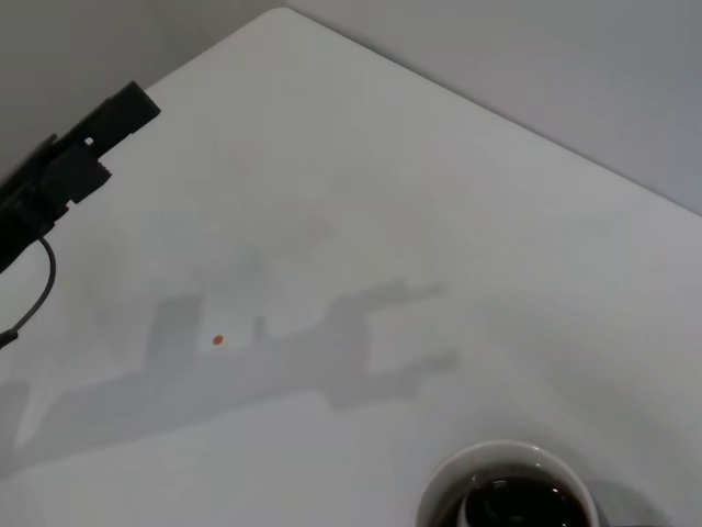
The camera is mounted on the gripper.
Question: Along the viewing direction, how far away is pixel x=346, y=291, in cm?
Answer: 50.7

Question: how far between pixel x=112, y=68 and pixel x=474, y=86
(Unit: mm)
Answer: 873

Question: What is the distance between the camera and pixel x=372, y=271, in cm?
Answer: 51.0

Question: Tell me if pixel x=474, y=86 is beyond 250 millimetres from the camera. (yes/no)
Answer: Yes.

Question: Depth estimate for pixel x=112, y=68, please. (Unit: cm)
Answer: 122.0

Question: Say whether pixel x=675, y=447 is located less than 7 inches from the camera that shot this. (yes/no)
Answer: No.

